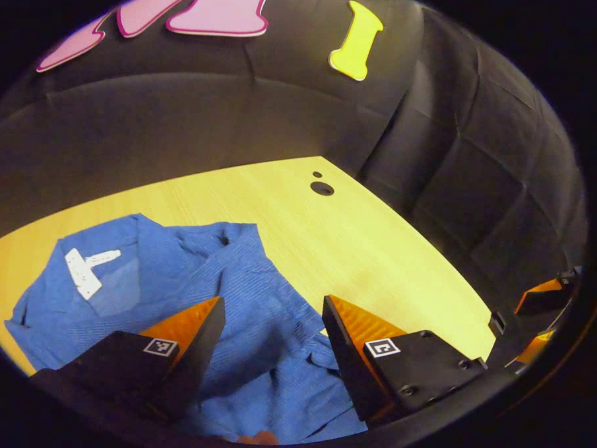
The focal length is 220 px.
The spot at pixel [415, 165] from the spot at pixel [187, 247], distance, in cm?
72.1 cm.
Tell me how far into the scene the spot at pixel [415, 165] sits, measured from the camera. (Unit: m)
0.623 m.
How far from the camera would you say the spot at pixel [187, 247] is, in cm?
23.3 cm.
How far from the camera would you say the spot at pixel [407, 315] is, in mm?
268 mm.
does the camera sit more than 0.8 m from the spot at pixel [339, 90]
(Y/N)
N.
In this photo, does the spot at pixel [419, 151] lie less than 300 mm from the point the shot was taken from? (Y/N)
N.
